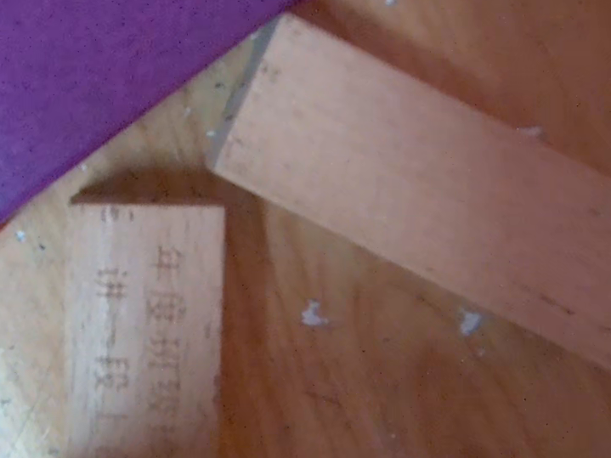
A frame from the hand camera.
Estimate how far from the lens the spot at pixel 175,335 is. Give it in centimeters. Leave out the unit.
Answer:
8.3
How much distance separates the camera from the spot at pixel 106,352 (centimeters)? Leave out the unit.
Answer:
8.0
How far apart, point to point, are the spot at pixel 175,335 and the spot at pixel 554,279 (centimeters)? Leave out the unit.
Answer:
5.9
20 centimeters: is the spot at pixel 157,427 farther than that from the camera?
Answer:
No.
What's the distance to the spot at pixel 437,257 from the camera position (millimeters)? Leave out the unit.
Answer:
98
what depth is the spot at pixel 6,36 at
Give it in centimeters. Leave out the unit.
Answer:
7.3
